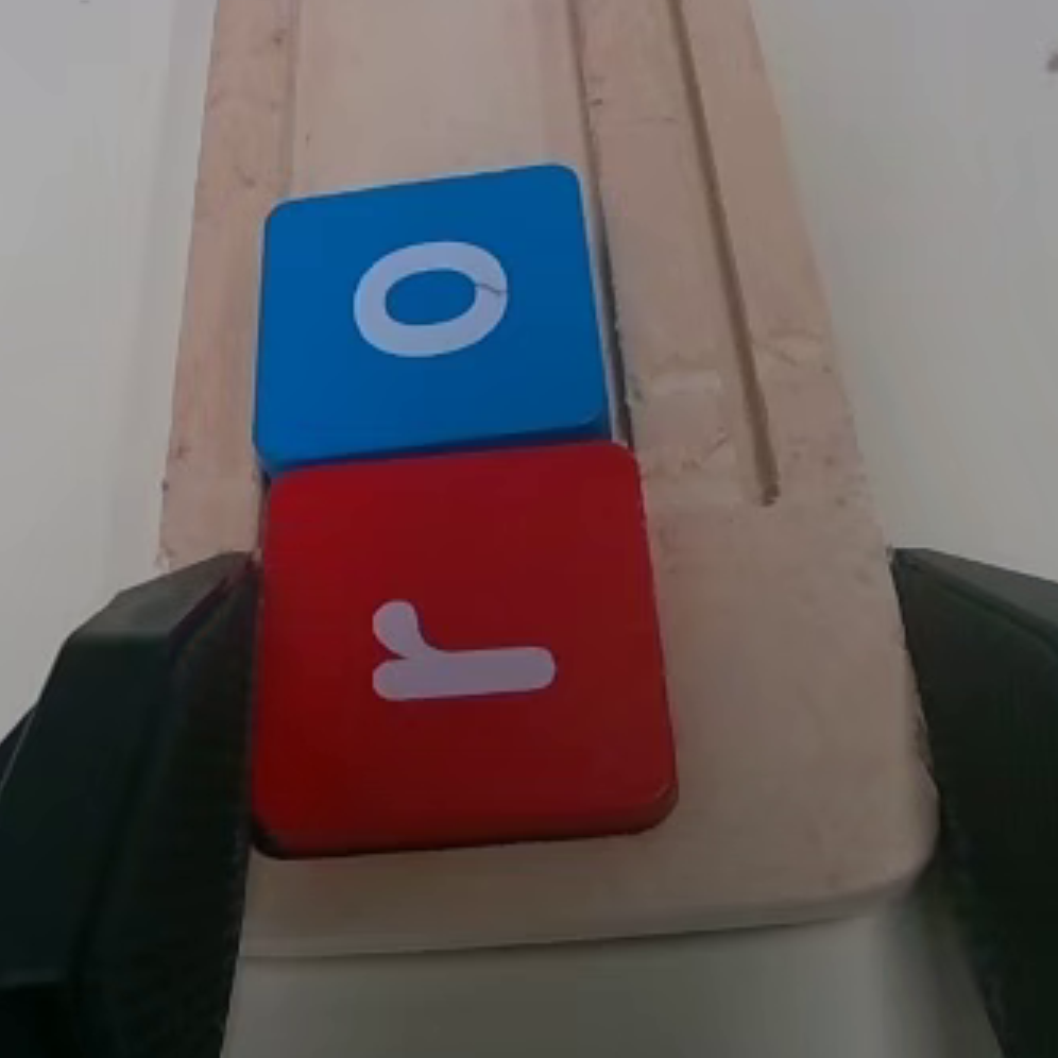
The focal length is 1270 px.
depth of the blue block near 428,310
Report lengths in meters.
0.115 meters
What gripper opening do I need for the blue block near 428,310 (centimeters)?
3.1 centimeters
